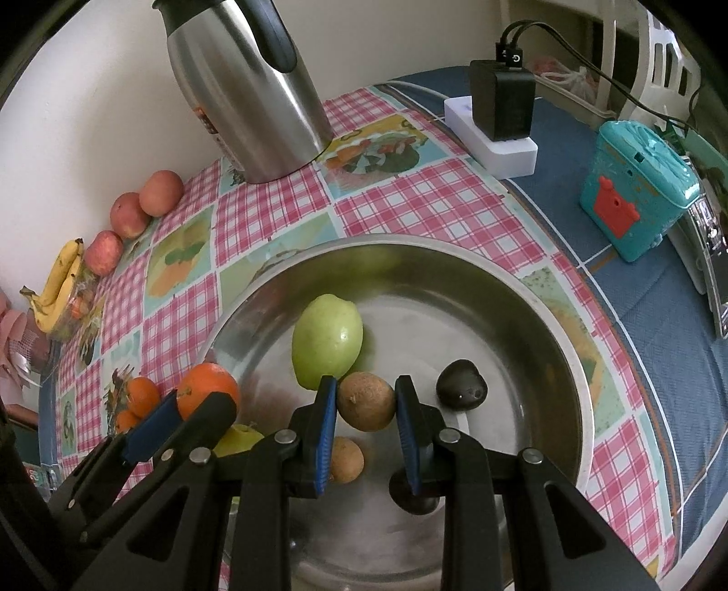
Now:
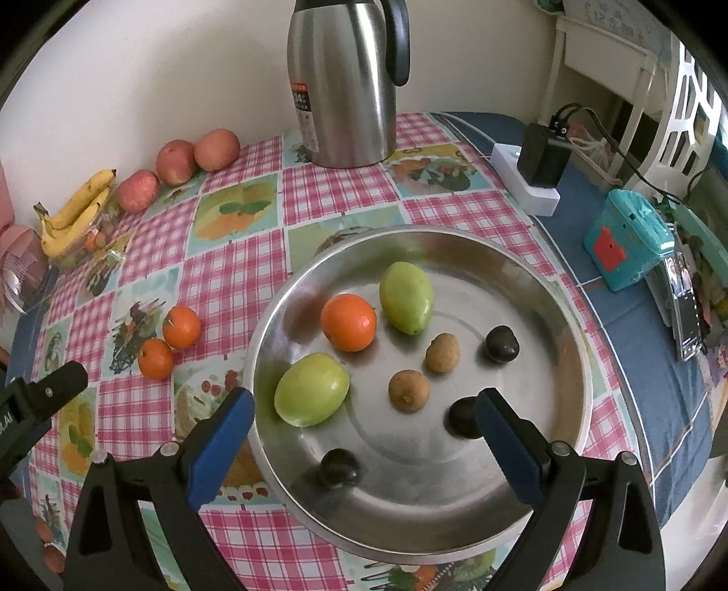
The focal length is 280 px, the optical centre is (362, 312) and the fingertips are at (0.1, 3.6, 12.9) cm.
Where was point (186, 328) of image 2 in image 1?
[143, 398]
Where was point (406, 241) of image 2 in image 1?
[328, 262]
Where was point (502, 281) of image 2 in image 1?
[459, 292]
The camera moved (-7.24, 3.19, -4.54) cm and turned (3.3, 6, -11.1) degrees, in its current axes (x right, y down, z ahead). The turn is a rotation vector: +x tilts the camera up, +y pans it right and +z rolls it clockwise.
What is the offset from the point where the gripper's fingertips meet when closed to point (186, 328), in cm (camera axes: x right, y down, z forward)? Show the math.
In image 1: (143, 398)
Lens distortion: too large to triangulate
Depth: about 19.6 cm
Right of the camera: about -14.4 cm
Down from the camera: about 1.2 cm
From the fingertips = (right, down, depth) - fingertips = (-14.4, 1.2, 19.6) - (0.1, 3.6, 12.9) = (-14.5, -2.4, 6.7) cm
Is that point where the fingertips would close? no
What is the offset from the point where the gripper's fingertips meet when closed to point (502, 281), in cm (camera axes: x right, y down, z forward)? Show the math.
In image 1: (459, 292)
Lens distortion: too large to triangulate
Depth: about 20.3 cm
Right of the camera: about 11.2 cm
Down from the camera: about -2.5 cm
From the fingertips = (right, down, depth) - fingertips = (11.2, -2.5, 20.3) - (0.1, 3.6, 12.9) = (11.1, -6.1, 7.4) cm
Is that point where the fingertips would close? no
